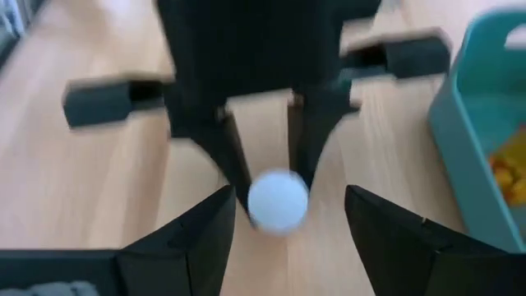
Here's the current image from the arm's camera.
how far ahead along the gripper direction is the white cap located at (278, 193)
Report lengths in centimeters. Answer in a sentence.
The approach-axis offset between the TCP and the white cap located at (278, 193) is 0.6 cm.

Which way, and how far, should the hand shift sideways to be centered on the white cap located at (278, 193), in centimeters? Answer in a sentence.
The horizontal offset in the image from the tool tip to the white cap located at (278, 193) is 0.5 cm to the left.

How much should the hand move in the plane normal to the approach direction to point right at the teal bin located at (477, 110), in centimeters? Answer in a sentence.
For a straight-on approach to the teal bin located at (477, 110), shift the end effector 17.4 cm to the right and 0.7 cm up.

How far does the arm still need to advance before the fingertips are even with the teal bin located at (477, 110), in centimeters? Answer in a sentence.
The approach depth from the fingertips to the teal bin located at (477, 110) is about 12.9 cm.

